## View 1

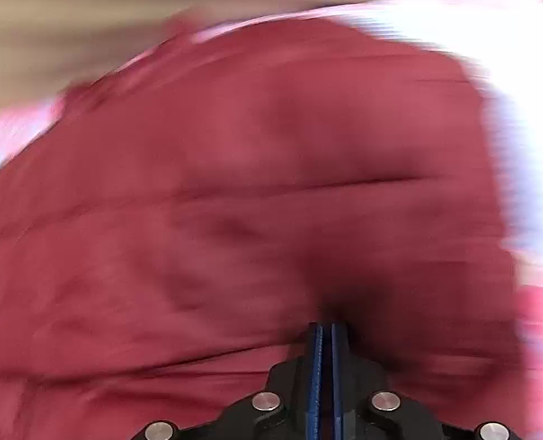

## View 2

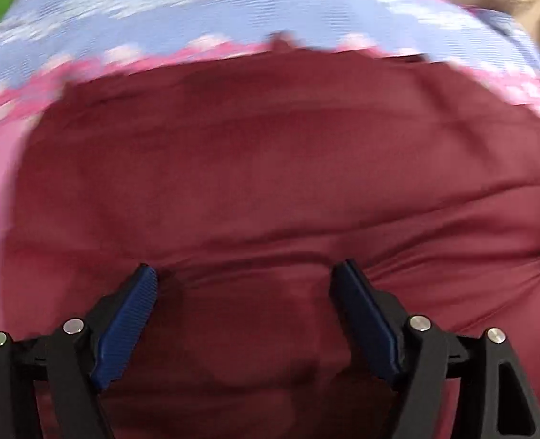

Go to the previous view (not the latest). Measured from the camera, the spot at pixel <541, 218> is 11.9 centimetres away.
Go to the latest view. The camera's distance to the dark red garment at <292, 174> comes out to 12.9 centimetres.
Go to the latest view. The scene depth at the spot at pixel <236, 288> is 11.9 centimetres.
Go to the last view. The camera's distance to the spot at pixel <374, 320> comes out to 8.2 centimetres.
